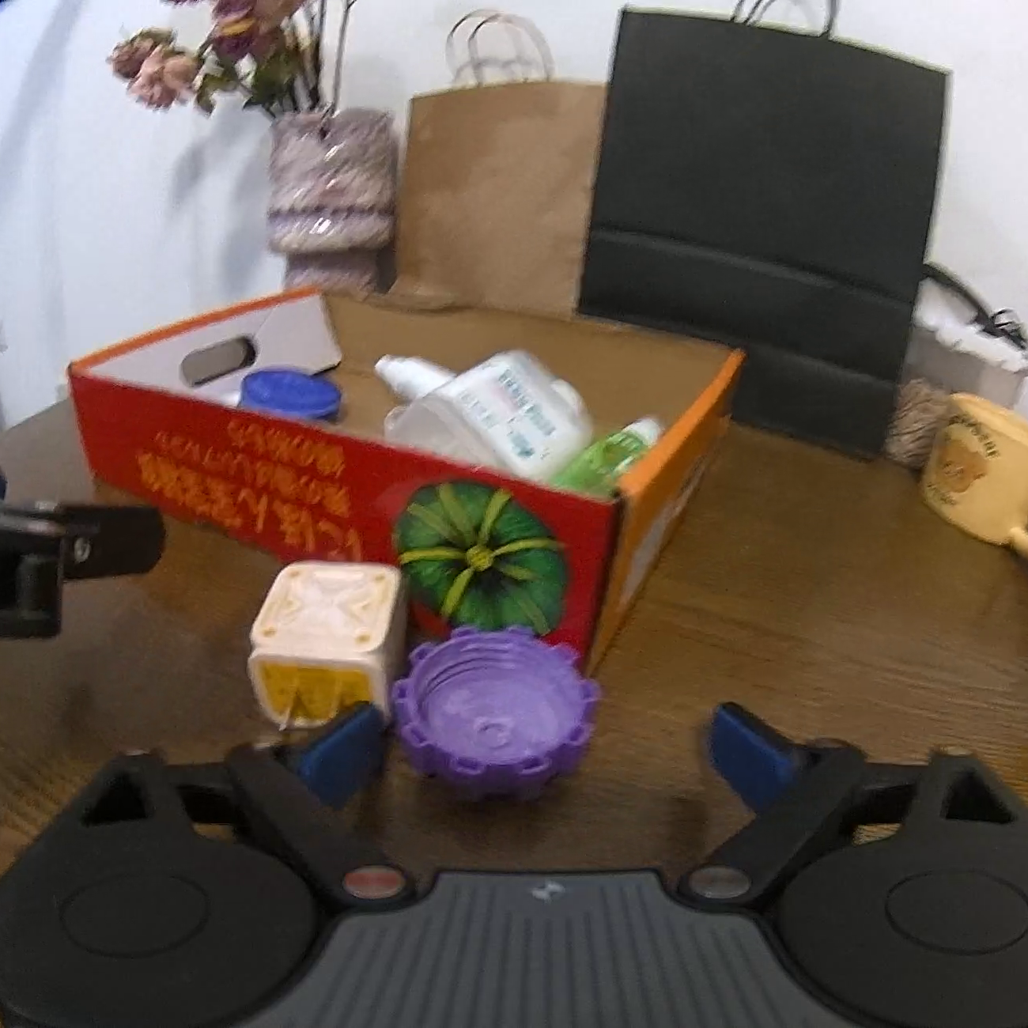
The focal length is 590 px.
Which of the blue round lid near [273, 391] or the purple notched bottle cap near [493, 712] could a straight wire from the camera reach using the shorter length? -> The purple notched bottle cap
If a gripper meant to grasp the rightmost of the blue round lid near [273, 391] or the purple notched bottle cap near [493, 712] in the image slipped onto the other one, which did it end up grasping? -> The blue round lid
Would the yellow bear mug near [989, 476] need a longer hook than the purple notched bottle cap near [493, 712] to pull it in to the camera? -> Yes
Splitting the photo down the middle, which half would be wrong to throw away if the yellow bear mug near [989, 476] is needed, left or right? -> Right
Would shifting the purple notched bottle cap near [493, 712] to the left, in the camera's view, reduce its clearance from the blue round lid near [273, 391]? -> Yes
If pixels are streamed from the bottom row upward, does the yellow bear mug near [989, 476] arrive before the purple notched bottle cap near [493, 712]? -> No
